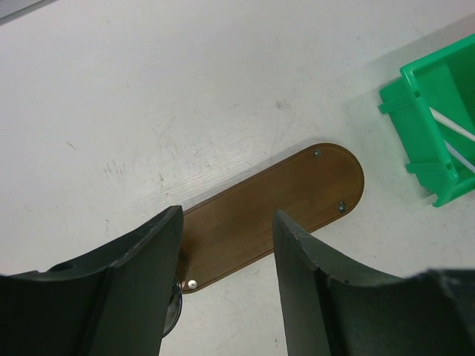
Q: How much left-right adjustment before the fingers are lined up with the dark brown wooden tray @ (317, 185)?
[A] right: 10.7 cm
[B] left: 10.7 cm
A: [A] right: 10.7 cm
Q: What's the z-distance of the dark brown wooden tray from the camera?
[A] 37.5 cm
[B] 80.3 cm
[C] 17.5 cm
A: [A] 37.5 cm
